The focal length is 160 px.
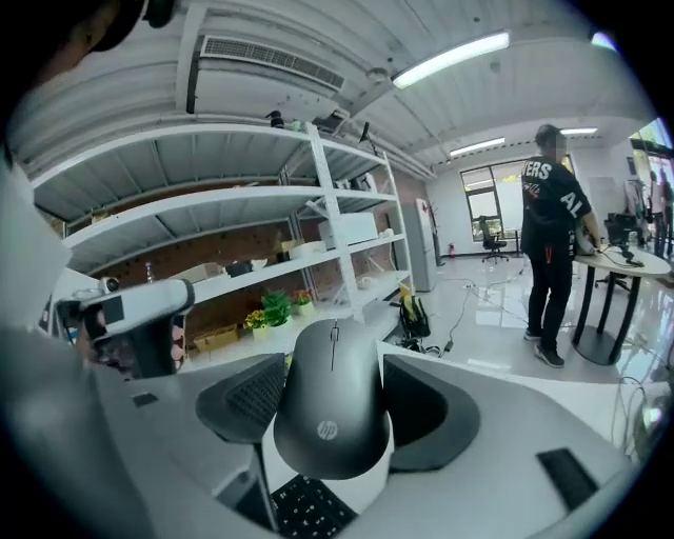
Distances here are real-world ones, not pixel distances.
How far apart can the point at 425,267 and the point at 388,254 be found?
0.666 metres

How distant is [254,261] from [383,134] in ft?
10.373

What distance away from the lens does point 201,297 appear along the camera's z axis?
573mm

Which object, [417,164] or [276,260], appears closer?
[276,260]

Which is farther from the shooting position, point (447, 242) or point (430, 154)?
point (447, 242)

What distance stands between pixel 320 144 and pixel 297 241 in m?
0.778

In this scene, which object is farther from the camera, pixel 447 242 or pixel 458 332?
pixel 447 242

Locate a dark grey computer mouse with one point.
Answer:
[333,400]

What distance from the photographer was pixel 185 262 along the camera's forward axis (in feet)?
3.164

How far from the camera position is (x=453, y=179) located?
3.585 m

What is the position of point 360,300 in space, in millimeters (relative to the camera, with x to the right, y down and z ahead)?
(215, 190, 1220)

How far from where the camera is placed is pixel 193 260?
1.001m

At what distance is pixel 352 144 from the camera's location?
1.873 meters

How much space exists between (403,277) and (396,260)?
119.1cm

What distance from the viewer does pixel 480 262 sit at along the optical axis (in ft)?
9.984

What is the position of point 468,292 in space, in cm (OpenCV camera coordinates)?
(204.2, 24.1, 198.4)

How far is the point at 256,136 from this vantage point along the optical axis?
732 mm

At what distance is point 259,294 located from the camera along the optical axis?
1333mm
